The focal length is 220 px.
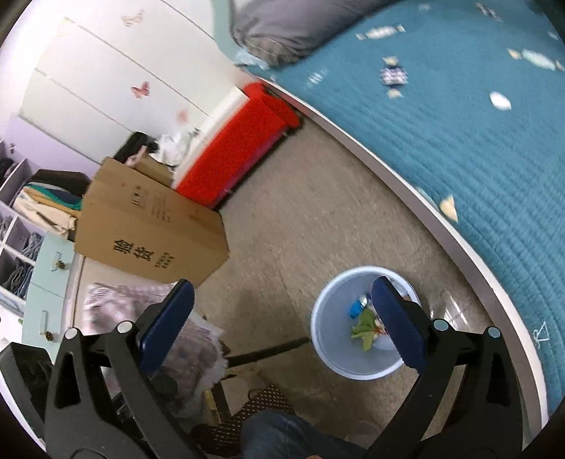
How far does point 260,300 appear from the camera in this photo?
0.955 m

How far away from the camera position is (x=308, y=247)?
895mm

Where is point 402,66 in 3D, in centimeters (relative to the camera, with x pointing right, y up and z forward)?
(27.6, 36.8, 34.7)

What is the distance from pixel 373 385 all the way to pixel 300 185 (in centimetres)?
90.2

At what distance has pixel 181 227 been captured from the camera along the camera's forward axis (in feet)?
3.421

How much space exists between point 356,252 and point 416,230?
22.6 centimetres

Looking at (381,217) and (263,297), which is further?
(263,297)

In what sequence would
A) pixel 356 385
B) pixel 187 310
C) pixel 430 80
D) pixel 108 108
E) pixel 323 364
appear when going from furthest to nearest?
pixel 108 108, pixel 323 364, pixel 356 385, pixel 430 80, pixel 187 310

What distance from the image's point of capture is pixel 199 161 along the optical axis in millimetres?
1124

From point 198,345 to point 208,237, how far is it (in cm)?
86.9

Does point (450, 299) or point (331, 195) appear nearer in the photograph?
point (450, 299)

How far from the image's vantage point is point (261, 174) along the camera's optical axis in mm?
1284

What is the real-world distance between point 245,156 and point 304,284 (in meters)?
0.785

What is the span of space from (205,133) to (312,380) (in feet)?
4.266

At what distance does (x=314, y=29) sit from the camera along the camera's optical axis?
1.717ft

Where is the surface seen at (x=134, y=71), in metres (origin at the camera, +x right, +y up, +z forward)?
(-0.902, 0.938, 0.851)

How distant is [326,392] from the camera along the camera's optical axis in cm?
61.6

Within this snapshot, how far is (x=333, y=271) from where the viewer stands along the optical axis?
2.577 ft

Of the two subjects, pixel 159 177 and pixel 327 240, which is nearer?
pixel 327 240

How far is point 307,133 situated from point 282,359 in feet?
3.711

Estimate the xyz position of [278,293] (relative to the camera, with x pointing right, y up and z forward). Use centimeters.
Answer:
(-1.6, -26.8, 90.6)

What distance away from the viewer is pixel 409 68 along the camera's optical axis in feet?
1.091

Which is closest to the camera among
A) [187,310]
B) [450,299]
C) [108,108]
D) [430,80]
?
[187,310]
